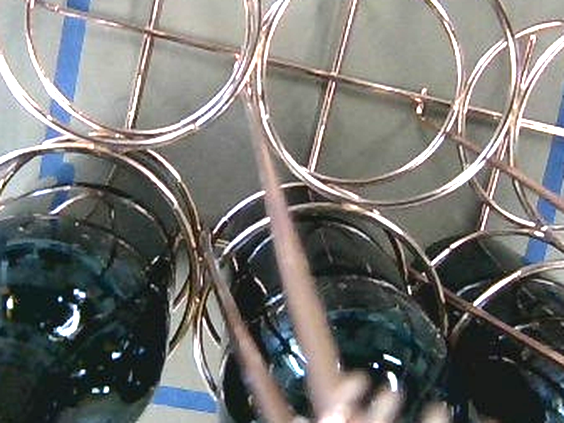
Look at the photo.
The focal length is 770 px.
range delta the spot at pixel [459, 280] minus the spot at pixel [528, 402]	2.7 inches
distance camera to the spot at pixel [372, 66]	14.3 inches
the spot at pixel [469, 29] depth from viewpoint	14.3 inches
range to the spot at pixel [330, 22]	14.1 inches
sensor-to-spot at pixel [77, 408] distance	7.4 inches
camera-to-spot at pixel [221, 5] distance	13.9 inches
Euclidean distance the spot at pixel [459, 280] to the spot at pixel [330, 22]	5.3 inches
